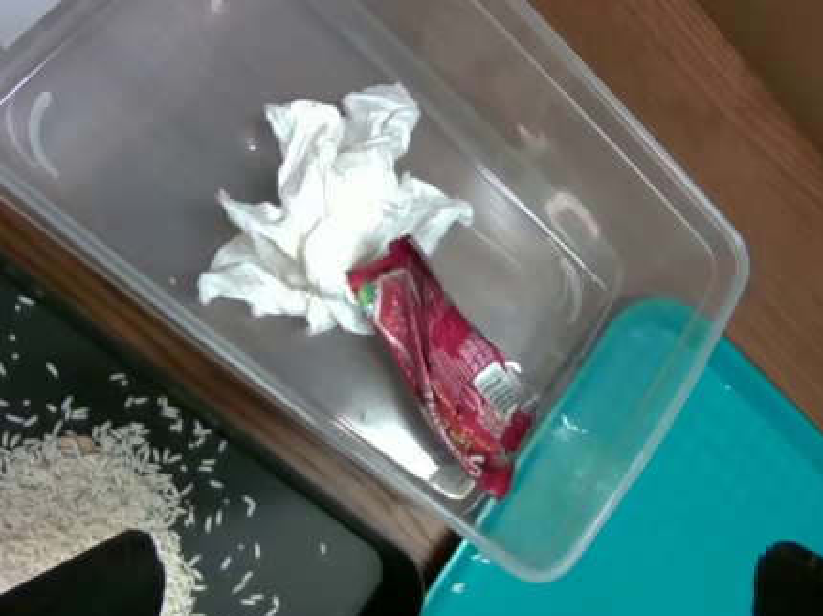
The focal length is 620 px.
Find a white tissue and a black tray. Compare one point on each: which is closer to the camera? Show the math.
White tissue: pixel (351, 207), depth ≈ 27.5 cm
Black tray: pixel (347, 590), depth ≈ 31.6 cm
Compare the depths: 27.5 < 31.6
Closer: white tissue
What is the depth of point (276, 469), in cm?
30.7
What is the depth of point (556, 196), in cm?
36.1
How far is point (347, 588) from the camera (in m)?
0.316
